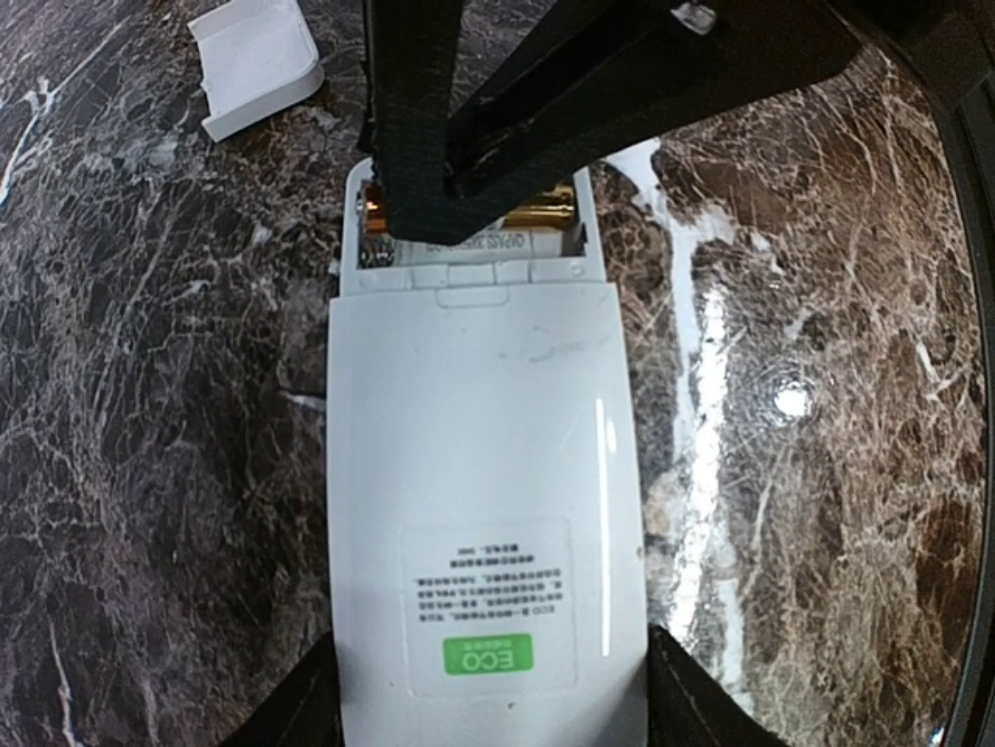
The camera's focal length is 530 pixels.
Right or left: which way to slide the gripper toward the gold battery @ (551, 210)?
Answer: Right
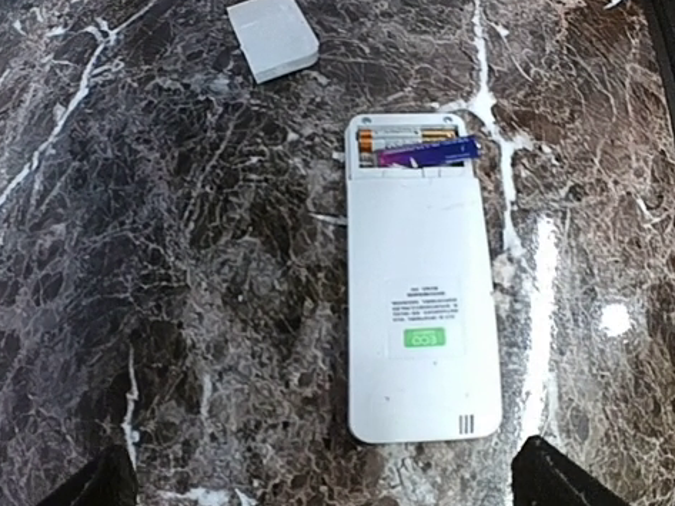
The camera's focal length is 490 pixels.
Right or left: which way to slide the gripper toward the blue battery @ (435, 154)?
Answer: Right
